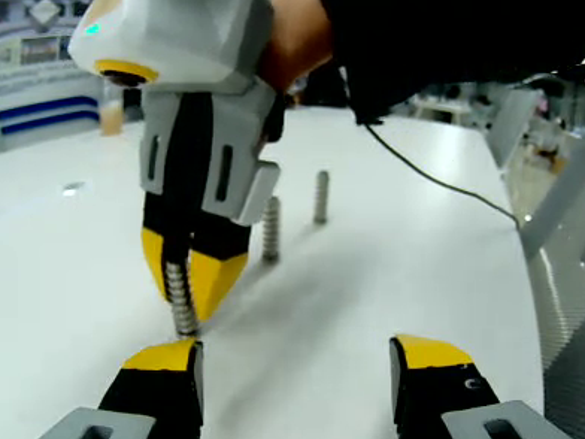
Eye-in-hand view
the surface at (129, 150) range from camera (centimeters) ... 63.1
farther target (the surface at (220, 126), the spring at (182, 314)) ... spring at (182, 314)
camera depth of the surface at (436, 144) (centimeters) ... 85.6
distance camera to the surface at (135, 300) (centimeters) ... 20.9
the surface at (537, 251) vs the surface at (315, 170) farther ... surface at (315, 170)
